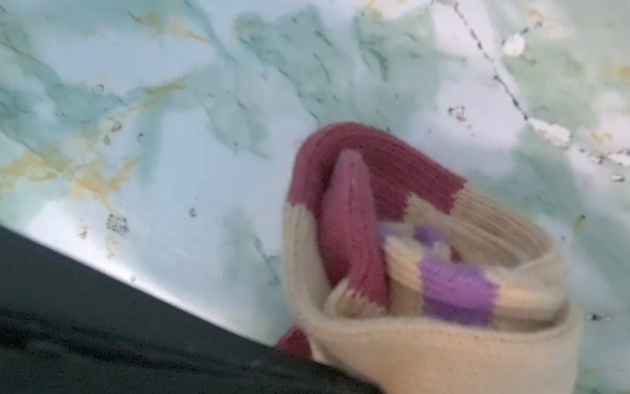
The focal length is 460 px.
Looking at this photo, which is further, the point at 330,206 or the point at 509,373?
the point at 330,206

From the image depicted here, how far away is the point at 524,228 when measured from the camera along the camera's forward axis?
0.326 feet

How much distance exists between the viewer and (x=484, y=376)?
0.230ft

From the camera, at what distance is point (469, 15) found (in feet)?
0.385

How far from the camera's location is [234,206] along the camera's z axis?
5.88 inches

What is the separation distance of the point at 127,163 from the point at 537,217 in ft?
0.437

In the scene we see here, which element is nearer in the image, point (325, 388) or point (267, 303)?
point (325, 388)

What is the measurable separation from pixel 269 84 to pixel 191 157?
3.5 cm

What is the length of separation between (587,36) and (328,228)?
0.245 ft

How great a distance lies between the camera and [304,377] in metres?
0.077

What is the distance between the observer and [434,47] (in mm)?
121

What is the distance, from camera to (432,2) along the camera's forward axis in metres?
0.122

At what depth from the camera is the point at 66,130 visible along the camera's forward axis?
18.5 cm

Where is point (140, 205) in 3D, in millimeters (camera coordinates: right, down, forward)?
(-56, 4, 167)

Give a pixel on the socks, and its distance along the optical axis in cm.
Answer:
(452, 351), 7.0 cm

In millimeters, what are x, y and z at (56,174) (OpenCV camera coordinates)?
(-89, -6, 186)

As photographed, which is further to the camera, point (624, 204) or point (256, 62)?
point (256, 62)

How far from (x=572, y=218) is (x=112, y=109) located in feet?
0.492
